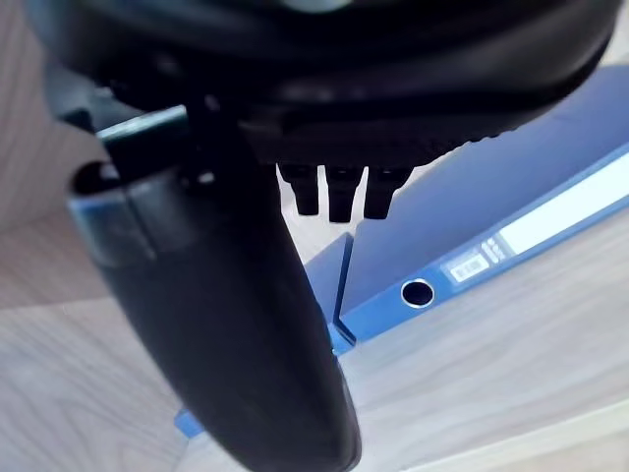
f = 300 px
Operator: Can you tell me whether the surface at (71, 301) or the surface at (555, 232) is closer to the camera?
Robot: The surface at (555, 232), by the look of it.
Operator: Tell me the depth offset from the surface at (26, 440) to the surface at (109, 418). Answer in inches.
Robot: Roughly 2.5 inches farther from the camera.
Operator: Quick check: how far is the surface at (109, 418) from the surface at (71, 301)? Answer in inches.
Robot: Roughly 6.6 inches.
Operator: What distance separates the surface at (26, 440) from the surface at (90, 356)? Answer in inches.
Robot: The distance is about 4.2 inches.
Operator: Please report the distance between the lens and the surface at (90, 356). Answer in inches.
Robot: It's 15.5 inches away.
Operator: Between the surface at (474, 285) and the surface at (52, 402), what's closest to the camera?
Robot: It looks like the surface at (474, 285) is nearer.
